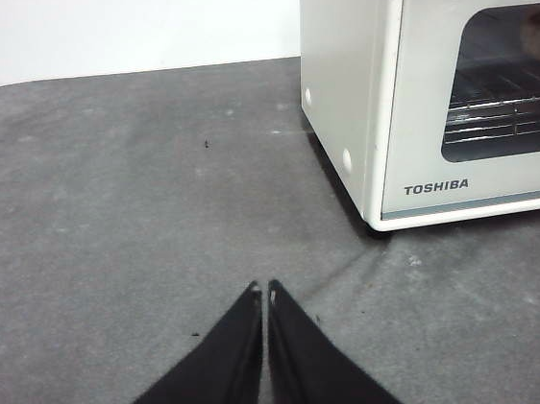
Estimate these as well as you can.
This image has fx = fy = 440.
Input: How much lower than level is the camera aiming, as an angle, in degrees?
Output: roughly 35 degrees
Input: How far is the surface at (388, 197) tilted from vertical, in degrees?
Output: roughly 1 degree
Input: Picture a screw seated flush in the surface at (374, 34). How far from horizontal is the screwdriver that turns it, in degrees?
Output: roughly 1 degree
